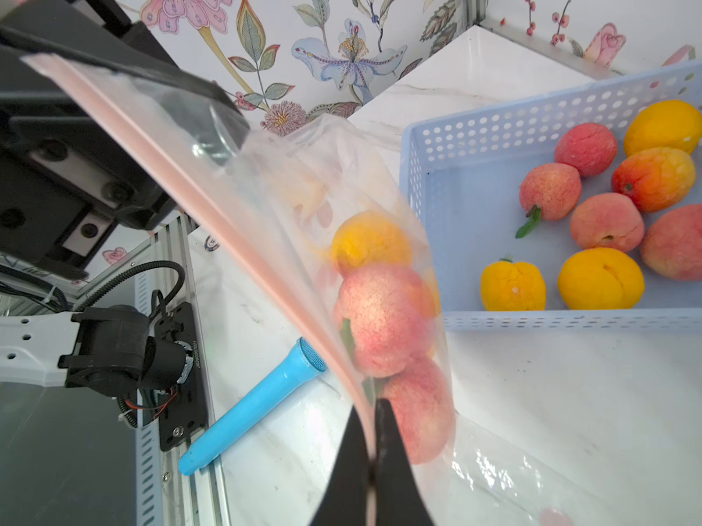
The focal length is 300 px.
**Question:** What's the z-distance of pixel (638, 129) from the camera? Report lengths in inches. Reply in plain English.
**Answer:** Approximately 11.8 inches.

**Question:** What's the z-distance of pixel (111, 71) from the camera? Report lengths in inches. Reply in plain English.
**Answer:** Approximately 3.1 inches.

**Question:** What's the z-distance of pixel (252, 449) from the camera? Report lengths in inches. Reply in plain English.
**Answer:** Approximately 14.9 inches.

